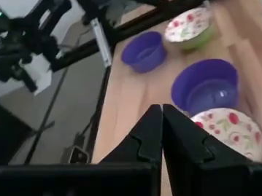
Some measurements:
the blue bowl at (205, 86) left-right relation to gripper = right
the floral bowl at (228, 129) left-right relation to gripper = right
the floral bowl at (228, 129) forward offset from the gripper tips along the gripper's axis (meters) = 0.20
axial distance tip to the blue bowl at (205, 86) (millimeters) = 318
